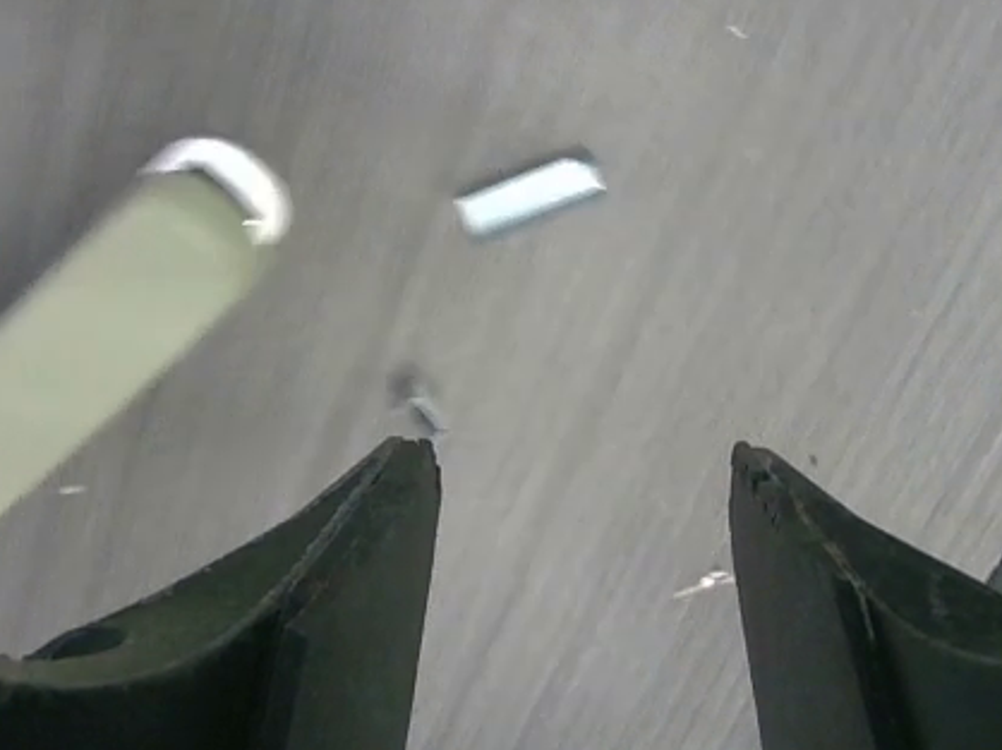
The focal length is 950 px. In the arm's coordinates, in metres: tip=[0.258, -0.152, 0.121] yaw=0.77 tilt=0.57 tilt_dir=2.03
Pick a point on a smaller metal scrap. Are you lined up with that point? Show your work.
Smaller metal scrap: pixel (518, 197)
Going straight down, the gripper lands at: (501, 281)
Error right in the image ≈ 0.005 m
Error up in the image ≈ 0.023 m
Image right, in the arm's axes = (cos(yaw), sin(yaw)) = (cos(0.77), sin(0.77)) = (0.718, 0.696)
Image up, in the arm's axes = (-sin(yaw), cos(yaw)) = (-0.696, 0.718)
Move = error right * image right + error up * image up = 0.005 * (0.718, 0.696) + 0.023 * (-0.696, 0.718) = (-0.012, 0.020) m
New position = tip + move = (0.258, -0.152) + (-0.012, 0.020) = (0.246, -0.132) m
Distance to move = sqrt((-0.012)^2 + 0.020^2) = 0.023 m
Lined up (within 0.02 m)? 0.023 >= 0.02, so no
